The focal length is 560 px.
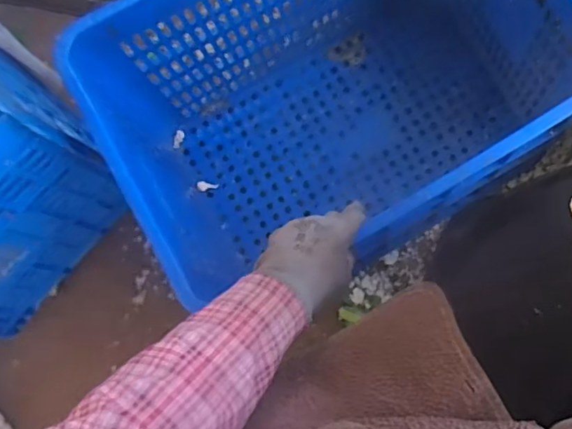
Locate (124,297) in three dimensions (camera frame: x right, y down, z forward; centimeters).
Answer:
(-23.4, 12.7, 89.3)

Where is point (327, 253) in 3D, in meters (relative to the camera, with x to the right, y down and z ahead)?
(0.040, 0.035, 0.500)

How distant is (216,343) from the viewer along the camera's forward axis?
0.426 m

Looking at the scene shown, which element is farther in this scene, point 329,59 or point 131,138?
point 329,59

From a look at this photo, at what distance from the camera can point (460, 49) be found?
84.2cm

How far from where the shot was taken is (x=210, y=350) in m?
0.422

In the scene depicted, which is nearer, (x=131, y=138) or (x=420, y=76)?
(x=131, y=138)

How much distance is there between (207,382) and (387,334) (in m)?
0.137

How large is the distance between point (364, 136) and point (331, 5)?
0.191 metres

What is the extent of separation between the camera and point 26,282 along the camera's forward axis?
2.639 ft

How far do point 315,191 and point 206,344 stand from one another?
18.22 inches

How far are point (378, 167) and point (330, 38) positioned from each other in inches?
8.53

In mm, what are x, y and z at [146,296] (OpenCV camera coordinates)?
(-201, 124, 888)

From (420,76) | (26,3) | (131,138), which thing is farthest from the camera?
(26,3)

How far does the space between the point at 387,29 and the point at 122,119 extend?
1.451 feet

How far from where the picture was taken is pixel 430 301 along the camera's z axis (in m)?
0.414

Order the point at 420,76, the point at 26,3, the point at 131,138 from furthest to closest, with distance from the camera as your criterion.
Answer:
the point at 26,3 → the point at 420,76 → the point at 131,138

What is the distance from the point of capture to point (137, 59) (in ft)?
2.378

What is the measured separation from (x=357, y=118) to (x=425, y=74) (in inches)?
5.19

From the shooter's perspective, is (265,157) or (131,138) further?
(265,157)

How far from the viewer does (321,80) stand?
0.889 metres

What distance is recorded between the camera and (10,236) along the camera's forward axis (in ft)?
2.379

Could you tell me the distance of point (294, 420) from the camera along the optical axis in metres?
0.428
